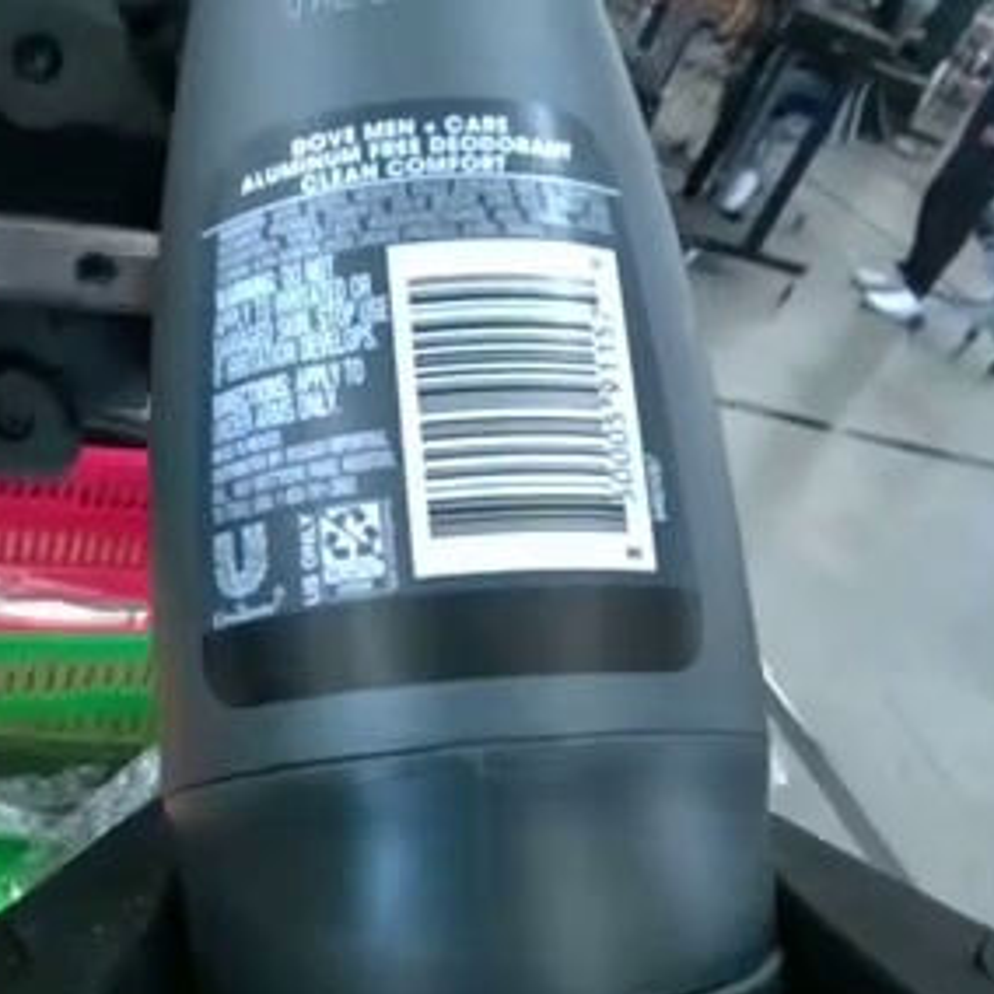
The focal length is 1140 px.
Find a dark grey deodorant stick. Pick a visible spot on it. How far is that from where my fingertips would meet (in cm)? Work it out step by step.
Where the fingertips would meet: at (452, 829), depth: about 10.9 cm
Dark grey deodorant stick: at (428, 526), depth: about 7.3 cm
Ahead = object depth - fingertip depth = 7.3 - 10.9 = -3.6 cm
Right of the fingertips: about -0.5 cm
Down from the fingertips: about -2.5 cm
Distance = sqrt(ahead^2 + right^2 + down^2) = sqrt((-3.6)^2 + (-0.5)^2 + (-2.5)^2) = 4.4 cm
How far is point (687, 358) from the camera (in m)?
0.083
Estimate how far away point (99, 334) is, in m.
0.173
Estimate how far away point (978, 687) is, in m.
2.797
